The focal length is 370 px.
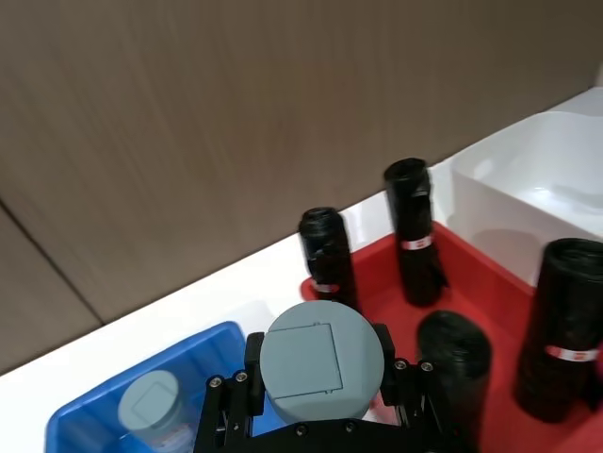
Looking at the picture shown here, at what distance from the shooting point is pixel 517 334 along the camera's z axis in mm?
356

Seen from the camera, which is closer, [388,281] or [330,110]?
[388,281]

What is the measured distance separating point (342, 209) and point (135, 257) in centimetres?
31.0

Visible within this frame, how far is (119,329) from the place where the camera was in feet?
1.55

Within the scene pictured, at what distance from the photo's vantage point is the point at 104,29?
0.34 m

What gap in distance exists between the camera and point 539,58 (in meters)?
0.64

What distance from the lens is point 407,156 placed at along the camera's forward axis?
0.61 meters

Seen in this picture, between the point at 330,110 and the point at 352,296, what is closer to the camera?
the point at 352,296

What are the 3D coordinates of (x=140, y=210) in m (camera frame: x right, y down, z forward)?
(-0.192, -0.013, 0.438)

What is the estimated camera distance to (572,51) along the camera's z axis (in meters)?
0.67

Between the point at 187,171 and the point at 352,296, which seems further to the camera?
the point at 187,171

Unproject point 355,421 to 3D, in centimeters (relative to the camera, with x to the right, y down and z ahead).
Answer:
(1.9, 7.1, 13.2)

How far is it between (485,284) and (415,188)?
13.2cm

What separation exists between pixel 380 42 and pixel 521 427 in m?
0.45

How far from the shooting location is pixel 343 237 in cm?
32.1

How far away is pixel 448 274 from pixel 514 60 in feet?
1.39

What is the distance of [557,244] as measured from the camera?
243 millimetres
